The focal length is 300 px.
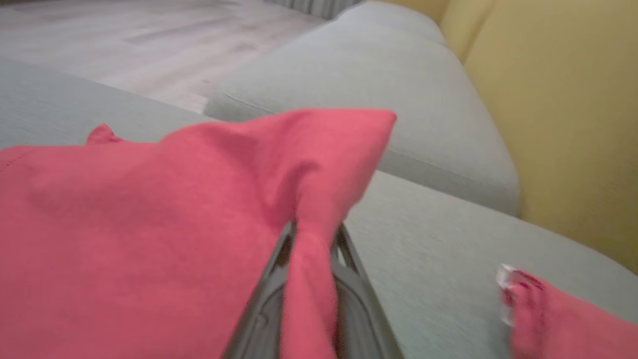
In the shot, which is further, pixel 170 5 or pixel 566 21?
pixel 170 5

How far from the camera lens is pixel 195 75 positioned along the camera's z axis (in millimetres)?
1353

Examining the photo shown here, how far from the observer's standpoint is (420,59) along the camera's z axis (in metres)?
0.877

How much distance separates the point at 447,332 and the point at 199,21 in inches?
95.59

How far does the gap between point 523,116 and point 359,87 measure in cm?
35.3

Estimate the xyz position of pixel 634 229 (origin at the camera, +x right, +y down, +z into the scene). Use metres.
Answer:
(0.409, 0.064, 0.380)

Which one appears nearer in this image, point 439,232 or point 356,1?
point 439,232

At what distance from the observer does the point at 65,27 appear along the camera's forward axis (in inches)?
58.75

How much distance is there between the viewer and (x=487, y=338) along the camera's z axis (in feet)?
0.593

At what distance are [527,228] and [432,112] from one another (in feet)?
0.917

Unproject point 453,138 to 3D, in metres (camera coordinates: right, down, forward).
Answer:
(0.220, -0.067, 0.503)

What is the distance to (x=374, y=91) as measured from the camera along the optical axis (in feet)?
1.843

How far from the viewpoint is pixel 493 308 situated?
0.202 metres

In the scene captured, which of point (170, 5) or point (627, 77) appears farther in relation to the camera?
point (170, 5)

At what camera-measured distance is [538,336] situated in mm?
150

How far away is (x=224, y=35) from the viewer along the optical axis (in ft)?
6.415

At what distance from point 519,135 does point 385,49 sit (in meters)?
0.421

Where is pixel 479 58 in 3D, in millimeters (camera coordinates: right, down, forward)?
(562, -421, 1097)

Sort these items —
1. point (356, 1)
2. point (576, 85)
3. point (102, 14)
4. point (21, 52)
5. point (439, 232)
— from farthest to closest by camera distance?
point (356, 1)
point (102, 14)
point (21, 52)
point (576, 85)
point (439, 232)

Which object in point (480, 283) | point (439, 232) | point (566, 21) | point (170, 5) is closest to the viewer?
point (480, 283)

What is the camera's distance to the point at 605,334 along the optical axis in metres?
0.151

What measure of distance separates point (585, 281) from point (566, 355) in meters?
0.182

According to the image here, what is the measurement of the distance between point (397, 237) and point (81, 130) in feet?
0.920
